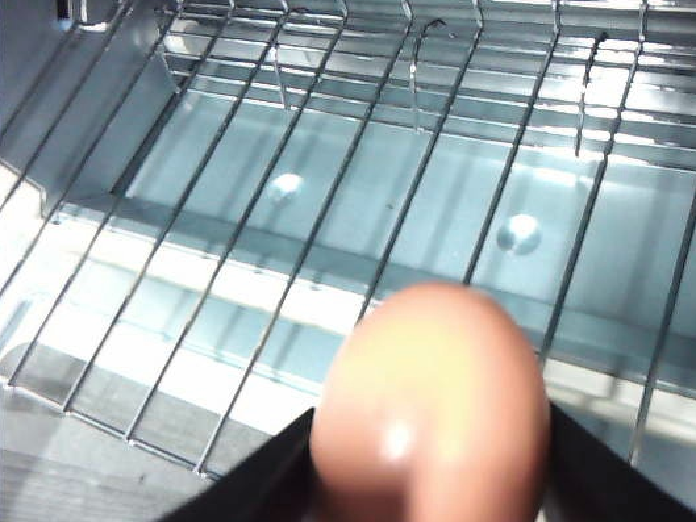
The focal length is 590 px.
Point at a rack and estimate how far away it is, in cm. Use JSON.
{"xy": [670, 86], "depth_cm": 22.4}
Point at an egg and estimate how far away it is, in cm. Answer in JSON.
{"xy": [430, 427], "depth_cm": 9.2}
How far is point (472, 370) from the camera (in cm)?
9.6
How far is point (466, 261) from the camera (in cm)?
22.7
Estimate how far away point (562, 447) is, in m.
0.100
